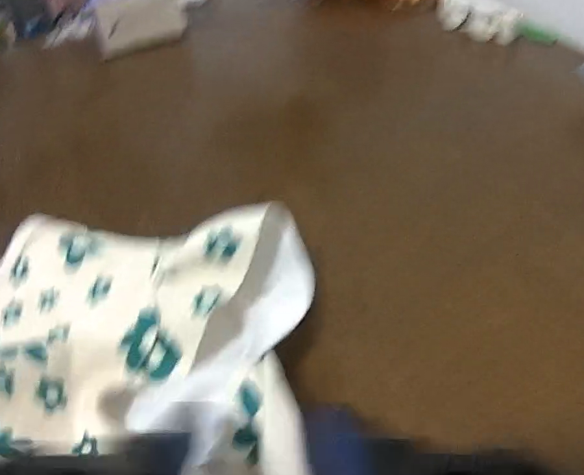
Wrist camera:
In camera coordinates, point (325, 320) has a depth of 0.257 metres.
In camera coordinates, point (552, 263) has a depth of 0.275 metres.
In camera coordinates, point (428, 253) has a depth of 0.293 metres.
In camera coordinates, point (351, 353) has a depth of 0.237 metres.
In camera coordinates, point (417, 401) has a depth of 0.210 metres.
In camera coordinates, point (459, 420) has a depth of 0.199 metres.
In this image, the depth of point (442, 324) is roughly 0.246 metres.
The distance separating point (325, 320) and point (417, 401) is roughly 0.069 metres.
